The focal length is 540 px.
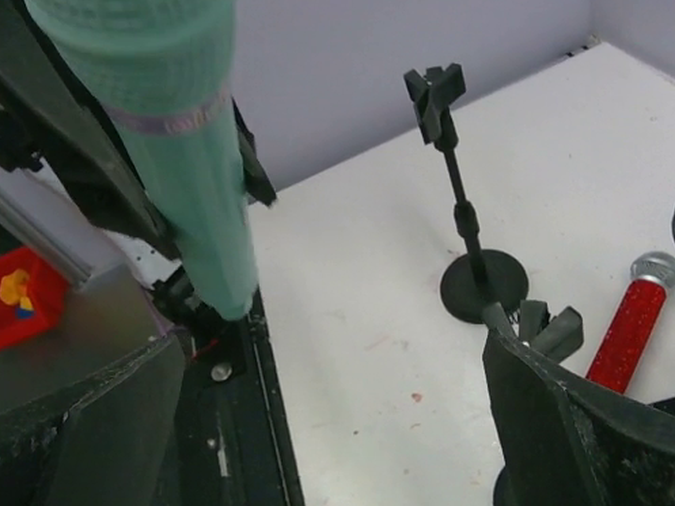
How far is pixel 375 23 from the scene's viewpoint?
0.86 meters

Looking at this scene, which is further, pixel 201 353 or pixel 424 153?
pixel 424 153

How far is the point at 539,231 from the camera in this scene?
70.4 cm

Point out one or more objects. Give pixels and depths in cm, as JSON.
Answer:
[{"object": "red microphone", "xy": [629, 333], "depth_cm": 53.3}, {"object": "clip", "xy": [458, 202], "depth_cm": 56.9}]

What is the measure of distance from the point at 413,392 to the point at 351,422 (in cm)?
8.1

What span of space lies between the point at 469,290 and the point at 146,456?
1.917ft

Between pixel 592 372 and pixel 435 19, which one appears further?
pixel 435 19

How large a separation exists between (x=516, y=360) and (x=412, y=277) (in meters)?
0.61

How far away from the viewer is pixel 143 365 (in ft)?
0.39

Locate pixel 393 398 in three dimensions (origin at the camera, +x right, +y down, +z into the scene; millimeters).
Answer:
(66, 171, 620)

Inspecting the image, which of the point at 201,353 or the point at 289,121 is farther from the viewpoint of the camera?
the point at 289,121

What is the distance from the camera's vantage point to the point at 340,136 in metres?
0.97

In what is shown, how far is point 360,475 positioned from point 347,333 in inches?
7.57

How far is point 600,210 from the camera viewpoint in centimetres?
69.1

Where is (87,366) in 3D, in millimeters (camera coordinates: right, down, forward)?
(-390, 179, 835)

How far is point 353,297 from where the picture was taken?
743 mm

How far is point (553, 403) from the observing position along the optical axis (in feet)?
0.32

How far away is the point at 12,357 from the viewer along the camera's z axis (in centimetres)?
90.9
